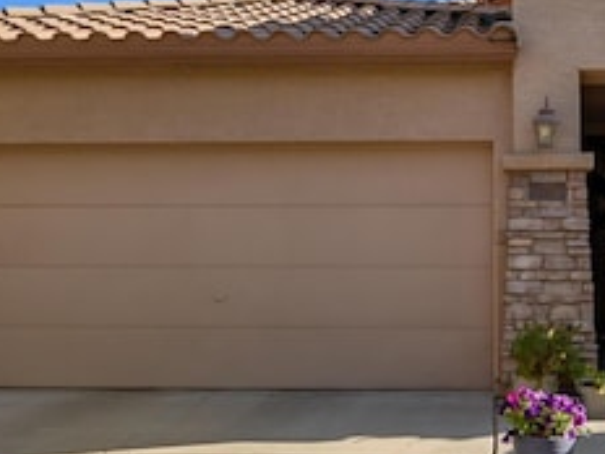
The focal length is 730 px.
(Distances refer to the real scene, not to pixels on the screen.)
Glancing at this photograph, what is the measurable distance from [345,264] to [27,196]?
347cm

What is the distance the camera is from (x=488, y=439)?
18.6 feet

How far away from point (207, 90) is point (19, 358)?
3.52 meters

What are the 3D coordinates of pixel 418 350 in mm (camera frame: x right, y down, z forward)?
(1236, 1298, 7618)

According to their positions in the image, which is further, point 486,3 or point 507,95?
point 486,3

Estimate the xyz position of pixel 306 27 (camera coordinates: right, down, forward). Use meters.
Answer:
(0.10, -2.01, 7.69)

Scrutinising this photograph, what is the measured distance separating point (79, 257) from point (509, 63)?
498 centimetres

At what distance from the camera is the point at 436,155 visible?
7.61 meters

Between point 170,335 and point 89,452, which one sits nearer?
point 89,452

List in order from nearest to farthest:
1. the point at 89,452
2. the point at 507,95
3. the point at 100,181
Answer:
the point at 89,452 < the point at 507,95 < the point at 100,181

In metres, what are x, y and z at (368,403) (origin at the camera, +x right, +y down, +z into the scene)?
(0.68, 1.73, 7.22)

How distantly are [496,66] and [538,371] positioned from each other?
313 centimetres

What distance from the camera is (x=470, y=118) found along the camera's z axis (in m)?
7.37

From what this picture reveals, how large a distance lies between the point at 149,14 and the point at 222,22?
112cm

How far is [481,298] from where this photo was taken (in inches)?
293

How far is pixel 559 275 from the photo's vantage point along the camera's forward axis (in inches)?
267

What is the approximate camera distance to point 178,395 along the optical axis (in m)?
8.00

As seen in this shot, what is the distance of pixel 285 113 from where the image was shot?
7852 mm

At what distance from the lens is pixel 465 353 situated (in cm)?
747

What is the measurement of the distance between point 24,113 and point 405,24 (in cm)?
404

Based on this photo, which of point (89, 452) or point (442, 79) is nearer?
point (89, 452)

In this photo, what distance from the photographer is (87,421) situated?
23.5 feet

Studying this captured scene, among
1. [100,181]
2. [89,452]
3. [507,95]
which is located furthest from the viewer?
[100,181]
